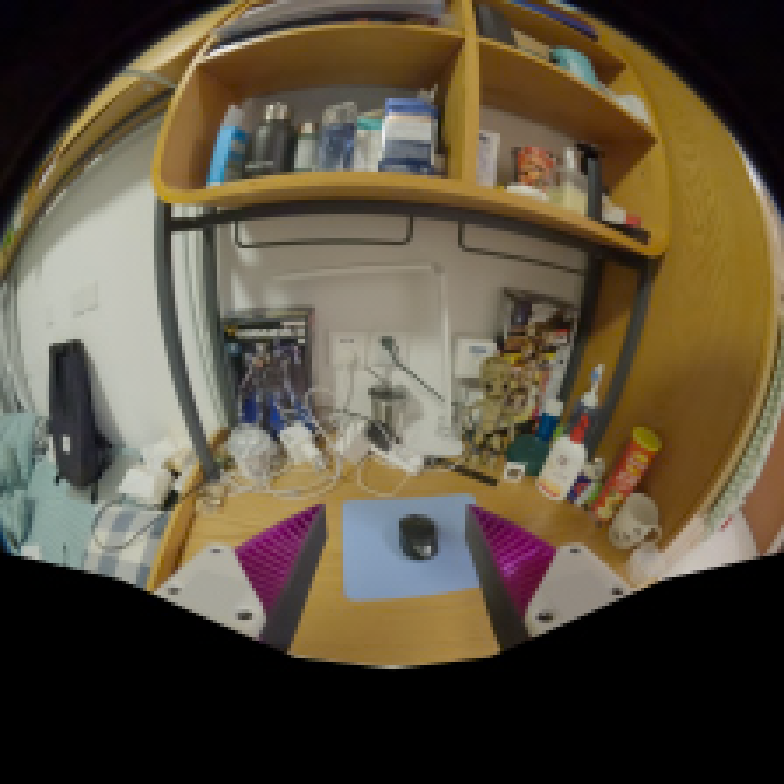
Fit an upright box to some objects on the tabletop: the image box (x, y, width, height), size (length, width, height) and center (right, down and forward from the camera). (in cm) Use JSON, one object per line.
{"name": "white power strip", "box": [371, 444, 53, 32], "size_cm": [12.0, 4.4, 4.3], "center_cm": [1.1, 14.6, 65.2]}

